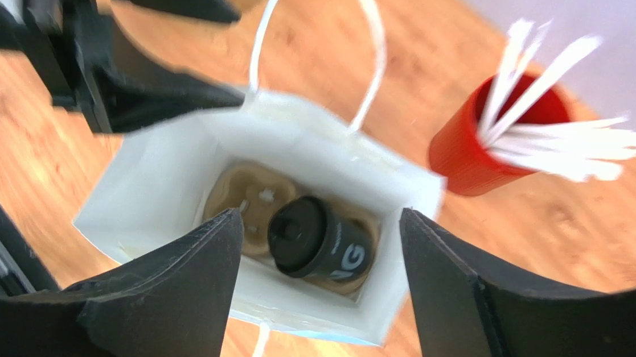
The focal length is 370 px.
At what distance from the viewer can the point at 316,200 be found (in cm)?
38.8

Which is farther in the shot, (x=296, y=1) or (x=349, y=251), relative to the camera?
(x=296, y=1)

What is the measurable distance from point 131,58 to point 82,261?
431mm

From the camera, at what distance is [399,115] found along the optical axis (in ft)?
1.72

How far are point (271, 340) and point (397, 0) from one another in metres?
0.52

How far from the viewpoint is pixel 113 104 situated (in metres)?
0.19

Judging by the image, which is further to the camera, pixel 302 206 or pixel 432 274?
pixel 302 206

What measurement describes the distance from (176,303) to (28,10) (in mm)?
124

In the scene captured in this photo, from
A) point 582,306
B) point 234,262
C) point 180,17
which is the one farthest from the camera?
point 180,17

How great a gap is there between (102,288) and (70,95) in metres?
0.15

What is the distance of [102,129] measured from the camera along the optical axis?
7.91 inches

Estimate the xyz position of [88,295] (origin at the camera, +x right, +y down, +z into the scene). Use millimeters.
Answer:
(-40, 21, 65)

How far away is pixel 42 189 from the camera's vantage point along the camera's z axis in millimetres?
511

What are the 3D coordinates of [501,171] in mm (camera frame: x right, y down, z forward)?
(184, -7, 363)

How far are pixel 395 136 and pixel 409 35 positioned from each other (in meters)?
0.16

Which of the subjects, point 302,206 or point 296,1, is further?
point 296,1

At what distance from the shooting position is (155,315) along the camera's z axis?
0.243 ft

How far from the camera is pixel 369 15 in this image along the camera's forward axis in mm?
559

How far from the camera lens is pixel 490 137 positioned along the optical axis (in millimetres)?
408

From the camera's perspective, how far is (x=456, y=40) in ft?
1.79

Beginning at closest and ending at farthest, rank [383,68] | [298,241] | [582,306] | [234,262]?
1. [582,306]
2. [234,262]
3. [298,241]
4. [383,68]

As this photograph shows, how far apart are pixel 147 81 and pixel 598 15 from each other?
503mm

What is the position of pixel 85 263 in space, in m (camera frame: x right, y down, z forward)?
(-0.308, 0.113, 0.487)
